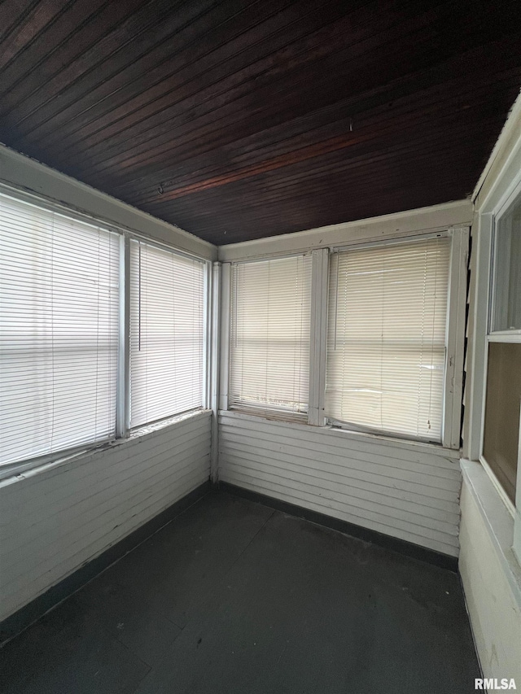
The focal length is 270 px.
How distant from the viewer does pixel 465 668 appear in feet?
4.61

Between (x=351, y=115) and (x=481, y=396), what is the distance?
5.96 ft

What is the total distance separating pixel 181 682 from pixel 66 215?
2709mm

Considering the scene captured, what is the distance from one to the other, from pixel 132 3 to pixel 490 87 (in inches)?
52.2

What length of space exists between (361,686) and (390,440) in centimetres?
138

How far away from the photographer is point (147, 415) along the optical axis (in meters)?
2.38

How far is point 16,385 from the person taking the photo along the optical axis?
62.4 inches

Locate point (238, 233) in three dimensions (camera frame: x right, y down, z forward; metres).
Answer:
(-0.22, -1.13, 2.68)

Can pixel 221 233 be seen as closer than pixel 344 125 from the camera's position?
No

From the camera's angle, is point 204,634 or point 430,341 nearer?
point 204,634

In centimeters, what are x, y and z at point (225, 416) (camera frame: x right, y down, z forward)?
(-38, 76, 299)

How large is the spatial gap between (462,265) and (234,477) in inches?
112

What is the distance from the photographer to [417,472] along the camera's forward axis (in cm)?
211

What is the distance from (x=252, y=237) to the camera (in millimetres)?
2799

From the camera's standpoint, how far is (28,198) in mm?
1612

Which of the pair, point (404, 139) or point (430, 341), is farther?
point (430, 341)

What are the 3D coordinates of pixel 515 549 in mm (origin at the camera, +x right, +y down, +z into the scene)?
(996, 791, 1059)

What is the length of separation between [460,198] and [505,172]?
2.24 ft

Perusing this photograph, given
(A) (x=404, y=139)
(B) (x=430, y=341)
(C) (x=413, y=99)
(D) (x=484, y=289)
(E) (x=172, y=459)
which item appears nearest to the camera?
(C) (x=413, y=99)

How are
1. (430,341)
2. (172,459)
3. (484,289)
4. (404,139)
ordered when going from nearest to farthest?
(404,139) → (484,289) → (430,341) → (172,459)

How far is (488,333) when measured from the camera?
1728 millimetres

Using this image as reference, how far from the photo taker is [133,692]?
1279 millimetres

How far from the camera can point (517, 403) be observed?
1313mm
